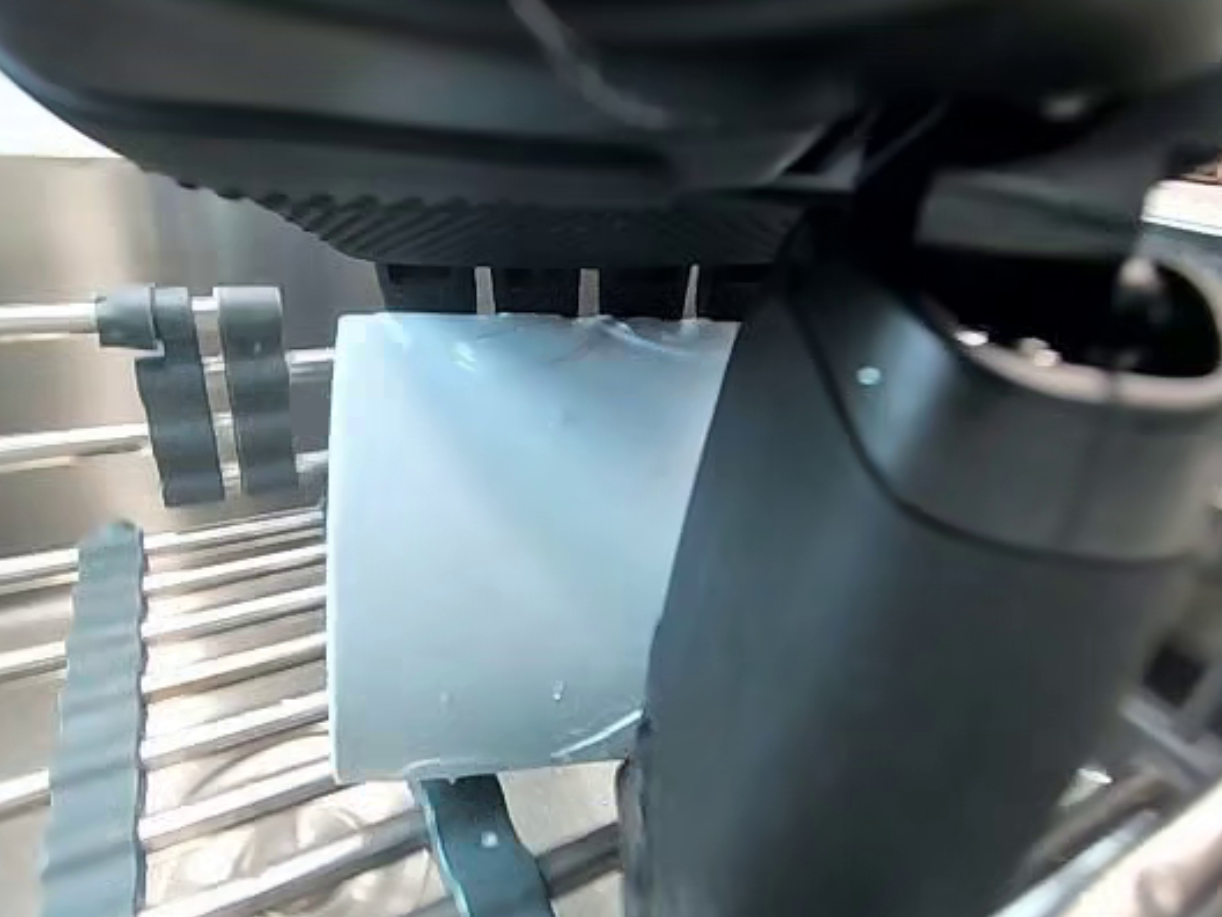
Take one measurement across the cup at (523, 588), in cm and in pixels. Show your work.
Physical span ≈ 5.8 cm
Endpoints: (518, 768), (533, 317)
Apparent span = sqrt((533 - 518)^2 + (768 - 317)^2) = 451 px
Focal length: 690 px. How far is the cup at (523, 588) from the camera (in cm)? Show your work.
Distance = focal length * physical span / apparent span = 690 * 5.8 / 451 = 8.9 cm
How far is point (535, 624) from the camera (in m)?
0.086
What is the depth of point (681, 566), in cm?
7.5
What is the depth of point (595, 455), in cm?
8.7
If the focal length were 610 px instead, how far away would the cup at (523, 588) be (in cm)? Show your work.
Distance = focal length * physical span / apparent span = 610 * 5.8 / 451 = 7.8 cm
